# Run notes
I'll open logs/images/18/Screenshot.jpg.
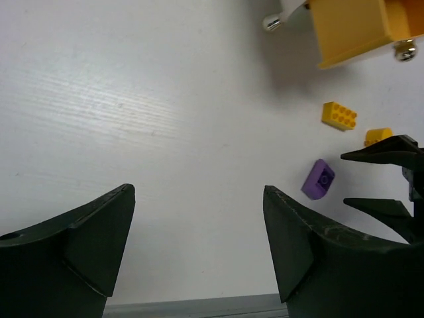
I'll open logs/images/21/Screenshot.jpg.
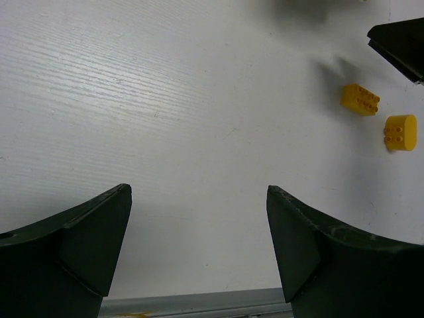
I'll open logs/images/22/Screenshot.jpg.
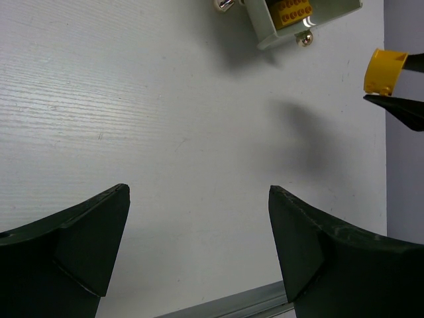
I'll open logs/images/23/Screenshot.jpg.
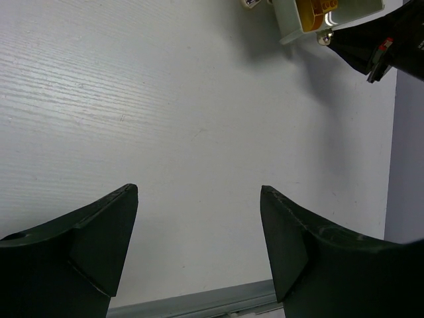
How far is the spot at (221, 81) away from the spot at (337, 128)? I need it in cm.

28.4 centimeters.

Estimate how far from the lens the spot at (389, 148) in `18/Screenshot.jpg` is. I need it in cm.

35.4 centimeters.

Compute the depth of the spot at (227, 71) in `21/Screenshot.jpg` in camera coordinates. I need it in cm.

31.3 centimeters.

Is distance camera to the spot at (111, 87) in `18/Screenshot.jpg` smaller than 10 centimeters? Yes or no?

No.

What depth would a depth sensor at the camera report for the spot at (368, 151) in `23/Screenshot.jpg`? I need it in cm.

56.6 centimeters.

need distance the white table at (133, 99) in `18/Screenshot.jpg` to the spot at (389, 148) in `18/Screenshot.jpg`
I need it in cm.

34.5 centimeters.

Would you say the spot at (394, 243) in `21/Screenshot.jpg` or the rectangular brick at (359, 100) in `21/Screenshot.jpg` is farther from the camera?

The rectangular brick at (359, 100) in `21/Screenshot.jpg`.

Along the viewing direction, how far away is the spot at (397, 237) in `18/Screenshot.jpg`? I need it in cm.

55.5 centimeters.

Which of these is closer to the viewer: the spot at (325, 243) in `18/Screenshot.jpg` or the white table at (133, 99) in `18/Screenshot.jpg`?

The spot at (325, 243) in `18/Screenshot.jpg`.

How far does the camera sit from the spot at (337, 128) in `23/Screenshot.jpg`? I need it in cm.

49.9 centimeters.

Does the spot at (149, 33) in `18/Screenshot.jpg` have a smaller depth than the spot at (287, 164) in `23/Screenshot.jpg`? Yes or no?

Yes.

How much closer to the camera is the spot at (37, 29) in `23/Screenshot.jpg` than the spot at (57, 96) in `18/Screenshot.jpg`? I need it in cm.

3.7 centimeters.

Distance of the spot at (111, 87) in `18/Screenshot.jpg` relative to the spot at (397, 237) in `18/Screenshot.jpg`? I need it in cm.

63.2 centimeters.

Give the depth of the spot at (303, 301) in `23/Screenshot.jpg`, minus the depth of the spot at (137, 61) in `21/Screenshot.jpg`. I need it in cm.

-18.3 centimeters.

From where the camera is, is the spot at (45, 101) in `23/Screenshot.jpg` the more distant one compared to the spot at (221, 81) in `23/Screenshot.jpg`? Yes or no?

No.

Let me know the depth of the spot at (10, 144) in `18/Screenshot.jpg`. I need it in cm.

25.0 centimeters.

